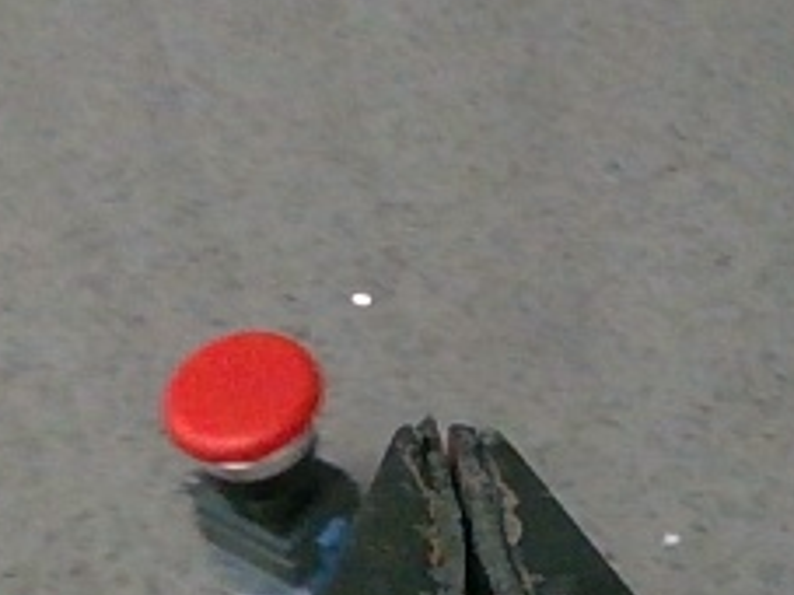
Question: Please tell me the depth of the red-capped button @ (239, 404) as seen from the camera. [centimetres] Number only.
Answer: 31.5

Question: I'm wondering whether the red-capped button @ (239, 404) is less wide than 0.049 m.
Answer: yep

